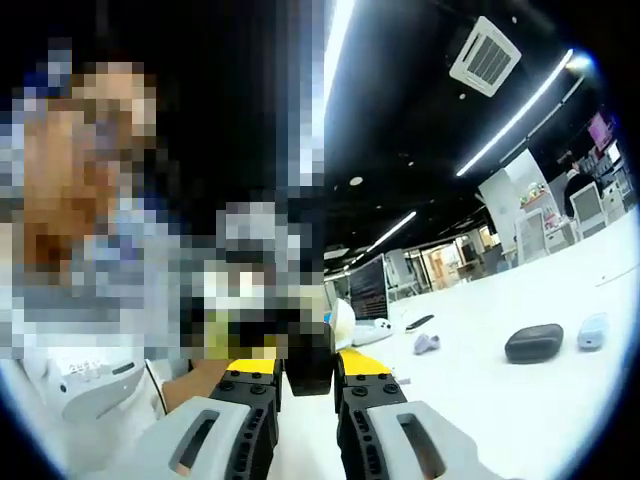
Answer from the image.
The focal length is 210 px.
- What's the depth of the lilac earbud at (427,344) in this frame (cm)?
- approximately 33.7 centimetres
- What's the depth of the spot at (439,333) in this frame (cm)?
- approximately 40.6 centimetres
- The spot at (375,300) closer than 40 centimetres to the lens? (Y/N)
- N
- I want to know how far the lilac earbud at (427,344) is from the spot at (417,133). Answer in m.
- approximately 2.868 metres
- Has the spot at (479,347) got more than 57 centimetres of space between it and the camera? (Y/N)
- N
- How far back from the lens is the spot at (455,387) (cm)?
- approximately 17.2 centimetres
